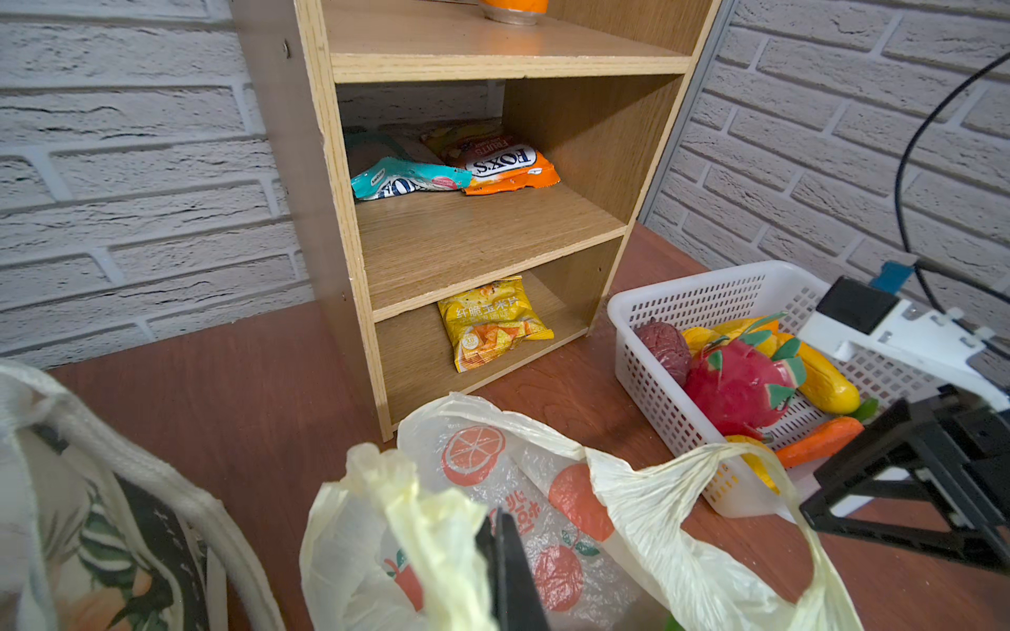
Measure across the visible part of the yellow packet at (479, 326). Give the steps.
Real span ≈ 12.3 cm
Edges: (449, 337), (532, 308)
Span in pixels = √((532 − 449)² + (337 − 308)²) = 88 px
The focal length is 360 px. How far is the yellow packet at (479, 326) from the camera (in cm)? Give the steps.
Depth = focal length × real span / span in pixels = 360 × 12.3 / 88 = 50.3 cm
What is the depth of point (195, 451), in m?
0.358
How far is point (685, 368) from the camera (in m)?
0.396
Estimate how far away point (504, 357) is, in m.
0.456
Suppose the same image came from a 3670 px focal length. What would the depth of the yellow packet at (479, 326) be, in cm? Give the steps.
Depth = focal length × real span / span in pixels = 3670 × 12.3 / 88 = 513.0 cm
